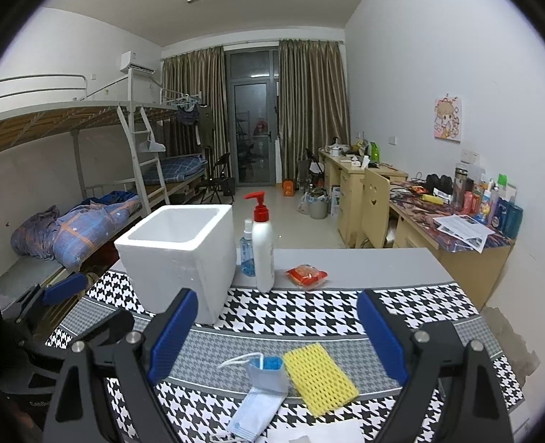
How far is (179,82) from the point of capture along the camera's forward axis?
125.77 inches

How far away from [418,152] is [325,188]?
1506 millimetres

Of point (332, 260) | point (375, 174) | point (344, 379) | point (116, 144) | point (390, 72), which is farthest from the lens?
point (116, 144)

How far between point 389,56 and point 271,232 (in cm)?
239.0

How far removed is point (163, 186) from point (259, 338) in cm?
207.1

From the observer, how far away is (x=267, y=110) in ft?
11.619

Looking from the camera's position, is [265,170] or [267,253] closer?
[267,253]

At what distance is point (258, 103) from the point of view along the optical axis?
3.508m

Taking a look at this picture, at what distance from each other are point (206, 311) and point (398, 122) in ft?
7.158

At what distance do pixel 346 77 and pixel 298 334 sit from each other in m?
3.998

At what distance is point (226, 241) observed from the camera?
40.7 centimetres

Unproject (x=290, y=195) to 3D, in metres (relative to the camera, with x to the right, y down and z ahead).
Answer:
(0.289, -0.407, 3.477)

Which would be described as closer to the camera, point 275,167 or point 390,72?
point 390,72

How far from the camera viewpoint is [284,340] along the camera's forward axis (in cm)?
31.7

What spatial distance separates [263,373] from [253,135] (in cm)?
394.0

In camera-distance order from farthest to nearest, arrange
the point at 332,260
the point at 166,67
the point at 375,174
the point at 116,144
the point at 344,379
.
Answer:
the point at 166,67 → the point at 116,144 → the point at 375,174 → the point at 332,260 → the point at 344,379

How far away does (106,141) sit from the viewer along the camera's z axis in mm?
2184

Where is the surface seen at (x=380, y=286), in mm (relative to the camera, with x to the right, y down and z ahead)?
(230, 137, 418)

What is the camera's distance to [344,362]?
26.6 centimetres

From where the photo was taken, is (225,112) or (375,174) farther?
(225,112)

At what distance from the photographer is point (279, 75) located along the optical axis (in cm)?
313.9

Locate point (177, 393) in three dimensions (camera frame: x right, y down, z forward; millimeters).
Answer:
(-135, 238, 218)

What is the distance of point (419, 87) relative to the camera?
1225mm
